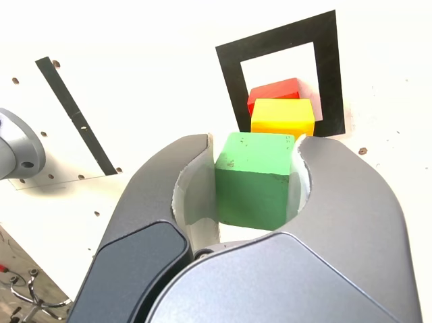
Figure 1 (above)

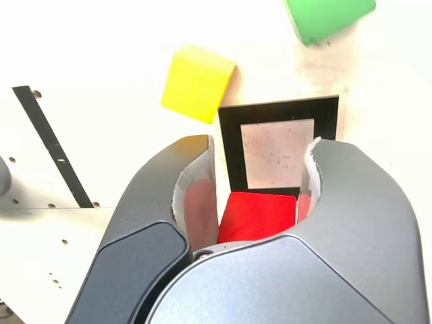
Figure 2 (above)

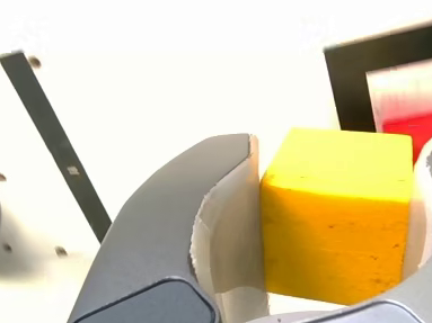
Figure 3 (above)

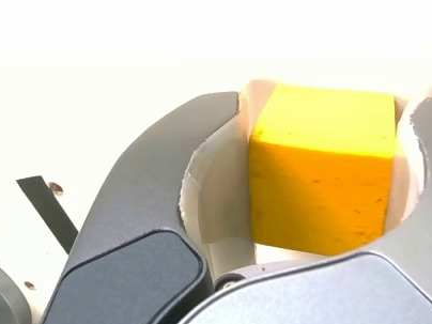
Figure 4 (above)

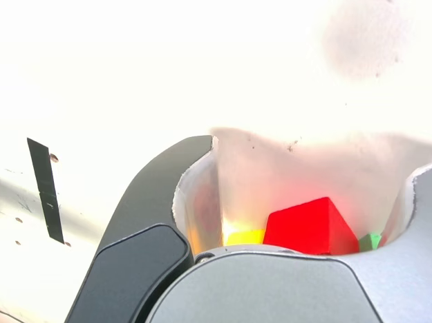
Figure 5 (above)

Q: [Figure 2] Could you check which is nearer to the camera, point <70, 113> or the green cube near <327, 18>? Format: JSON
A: {"value": "green cube near <327, 18>"}
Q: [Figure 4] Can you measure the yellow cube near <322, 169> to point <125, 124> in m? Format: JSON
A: {"value_m": 0.101}
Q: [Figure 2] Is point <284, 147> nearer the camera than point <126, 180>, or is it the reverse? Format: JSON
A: {"value": "point <284, 147>"}
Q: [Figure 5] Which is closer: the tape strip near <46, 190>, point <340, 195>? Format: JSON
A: {"value": "point <340, 195>"}
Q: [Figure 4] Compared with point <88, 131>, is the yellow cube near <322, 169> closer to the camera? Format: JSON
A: {"value": true}
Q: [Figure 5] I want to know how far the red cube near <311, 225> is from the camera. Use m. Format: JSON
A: {"value_m": 0.146}
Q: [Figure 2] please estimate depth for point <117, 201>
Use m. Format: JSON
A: {"value_m": 0.305}
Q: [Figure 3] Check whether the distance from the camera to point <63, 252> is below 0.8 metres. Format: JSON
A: {"value": true}
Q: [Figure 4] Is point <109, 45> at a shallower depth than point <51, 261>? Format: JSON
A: {"value": true}
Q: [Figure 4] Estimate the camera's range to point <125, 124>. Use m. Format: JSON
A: {"value_m": 0.184}
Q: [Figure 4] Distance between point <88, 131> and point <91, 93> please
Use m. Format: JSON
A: {"value_m": 0.021}
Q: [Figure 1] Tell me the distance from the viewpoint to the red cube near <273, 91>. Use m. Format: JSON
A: {"value_m": 0.221}
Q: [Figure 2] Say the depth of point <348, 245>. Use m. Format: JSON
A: {"value_m": 0.059}
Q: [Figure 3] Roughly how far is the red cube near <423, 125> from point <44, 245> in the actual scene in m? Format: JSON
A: {"value_m": 0.285}
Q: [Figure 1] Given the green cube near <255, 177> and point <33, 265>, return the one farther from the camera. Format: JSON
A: {"value": "point <33, 265>"}
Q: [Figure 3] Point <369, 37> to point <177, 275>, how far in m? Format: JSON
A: {"value_m": 0.173}
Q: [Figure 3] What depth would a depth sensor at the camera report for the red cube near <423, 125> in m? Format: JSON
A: {"value_m": 0.215}
